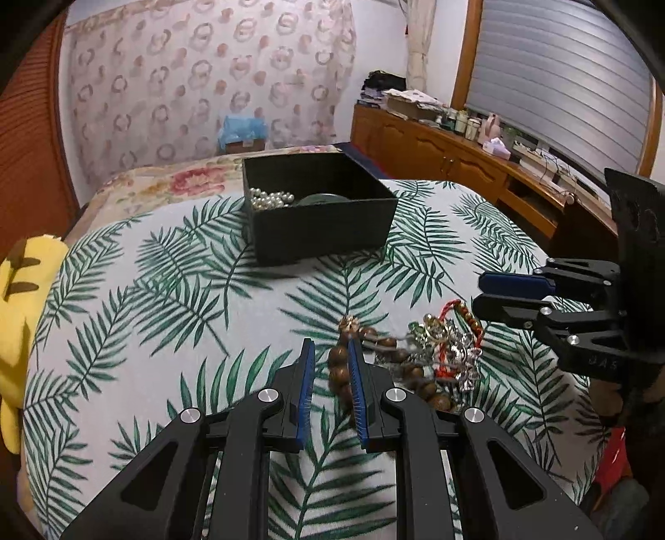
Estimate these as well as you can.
Operator: Could you estimate how far the surface at (x=354, y=278) is from the camera?
[a] 218 millimeters
[b] 327 millimeters
[c] 492 millimeters
Robot: [a]
Operator: How far is the surface at (x=200, y=342) from me, looking through this camera?
[a] 158 millimeters
[b] 228 millimeters
[c] 329 millimeters
Robot: [a]
Operator: How far away from the viewer does the surface at (x=444, y=153) sit?
[a] 1294 millimeters
[b] 728 millimeters
Robot: [a]
Operator: is the surface at (x=491, y=394) more distant from the lens than the surface at (x=320, y=136)
[a] Yes
[b] No
Robot: [b]
Operator: Depth estimate for the surface at (x=495, y=102), please.
[a] 1183 millimeters
[b] 2481 millimeters
[c] 564 millimeters
Robot: [a]
Operator: From the camera's point of view, is the surface at (x=379, y=412) more than 170 millimeters away?
[a] Yes
[b] No
Robot: [b]
Operator: Tell me how far it is between the surface at (x=444, y=153) and the surface at (x=379, y=412).
[a] 3398 millimeters
[b] 1611 millimeters
Robot: [b]
